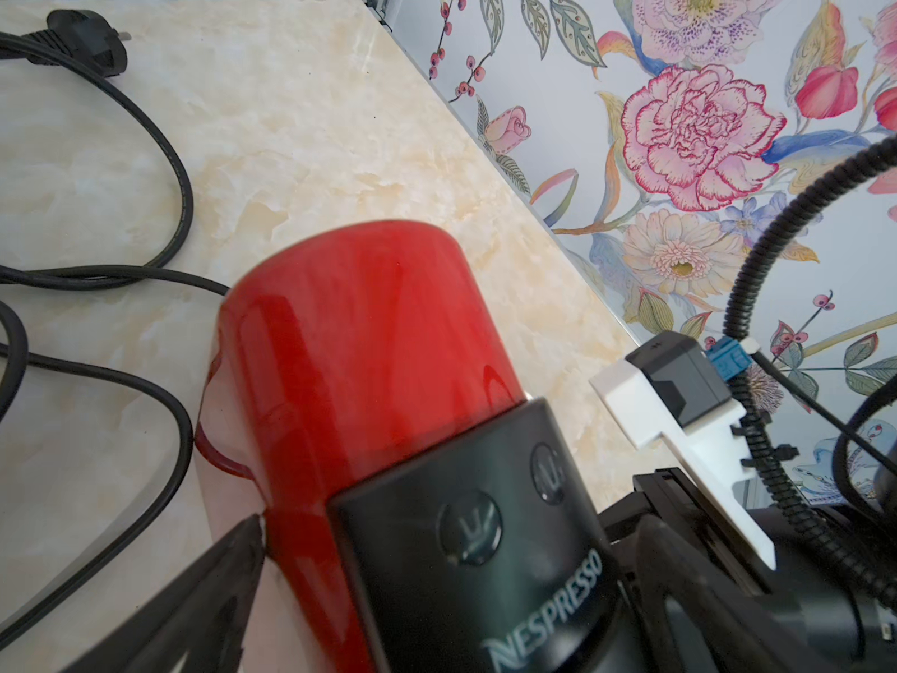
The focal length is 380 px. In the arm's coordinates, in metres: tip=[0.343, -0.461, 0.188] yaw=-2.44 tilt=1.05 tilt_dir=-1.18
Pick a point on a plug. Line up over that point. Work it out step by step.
Plug: at (80, 33)
Where the gripper would land: (451, 541)
Gap right in the picture ≈ -0.204 m
Gap up in the picture ≈ 0.279 m
Picture right, in the arm's axes = (cos(yaw), sin(yaw)) = (cos(-2.44), sin(-2.44)) = (-0.764, -0.645)
Picture up, in the arm's axes = (-sin(yaw), cos(yaw)) = (0.645, -0.764)
Move = gap right * picture right + gap up * picture up = -0.204 * (-0.764, -0.645) + 0.279 * (0.645, -0.764) = (0.336, -0.082) m
Target = tip + move = (0.343, -0.461) + (0.336, -0.082) = (0.679, -0.543) m
Length of the move = sqrt(0.336^2 + (-0.082)^2) = 0.346 m
Already lined up (within 0.02 m)? 0.346 >= 0.02, so no
